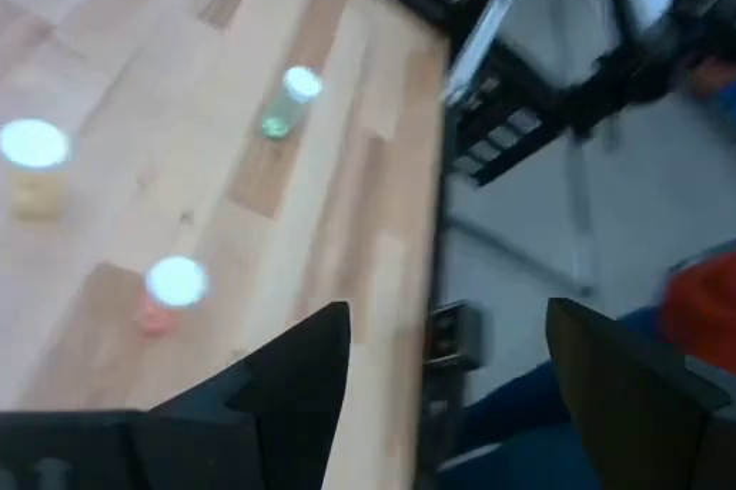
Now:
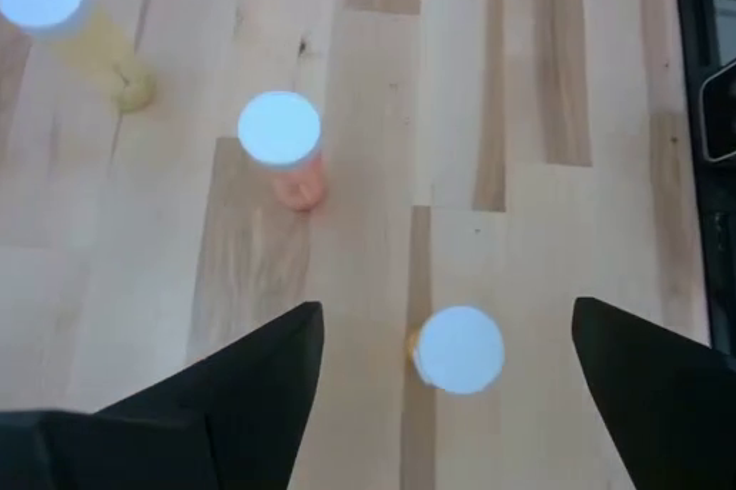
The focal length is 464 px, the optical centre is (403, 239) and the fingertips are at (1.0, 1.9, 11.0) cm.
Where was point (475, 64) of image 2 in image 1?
[301, 265]
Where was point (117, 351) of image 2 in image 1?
out of view
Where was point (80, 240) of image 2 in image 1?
out of view
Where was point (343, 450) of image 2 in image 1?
out of view
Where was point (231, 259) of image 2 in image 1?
[74, 358]
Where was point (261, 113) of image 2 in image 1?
[170, 269]
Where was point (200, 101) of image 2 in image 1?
[91, 231]
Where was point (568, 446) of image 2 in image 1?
out of view
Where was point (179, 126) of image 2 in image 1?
[65, 243]
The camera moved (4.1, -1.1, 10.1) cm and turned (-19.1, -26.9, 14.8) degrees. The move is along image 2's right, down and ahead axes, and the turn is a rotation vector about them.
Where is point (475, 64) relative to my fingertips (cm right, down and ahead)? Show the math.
Same point in image 1: (301, 265)
Lens distortion: small
With the camera's turn undone = (301, 265) rotated by (19.1, 26.9, -14.8) degrees = (512, 102)
Parallax in y = 102 − 64 = 38 px
Pixels from centre = 102 − 239 = -137 px
Depth = (focal length × move down − pixels from centre × move ahead) / parallax = (464 × (-1.1) − (-137) × 10.1) / 38 = (-510.4 − (-1383.7)) / 38 = 873.3 / 38 = 23.0 cm
Right of the camera = (x − centre x) × depth / focal length = (475 − 403) × 23.0 / 464 = 3.6 cm
Down from the camera = (y − centre y) × depth / focal length = (64 − 239) × 23.0 / 464 = -8.7 cm
Offset = (right, down, depth) − fingertips = (3.6, -8.7, 23.0) − (1.0, 1.9, 11.0) = (2.6, -10.6, 12.0) cm
If I closed now, would that point be between the fingertips? no
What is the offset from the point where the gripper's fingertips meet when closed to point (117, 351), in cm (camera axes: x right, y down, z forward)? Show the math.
Same point in image 1: out of view, so can't triangulate
Depth by eye ≈ 18.7 cm
Right of the camera ≈ -11.7 cm
Down from the camera ≈ 4.5 cm
Offset = (right, down, depth) − fingertips = (-11.7, 4.5, 18.7) − (1.0, 1.9, 11.0) = (-12.7, 2.6, 7.7) cm
If I closed now, would that point be between the fingertips? no
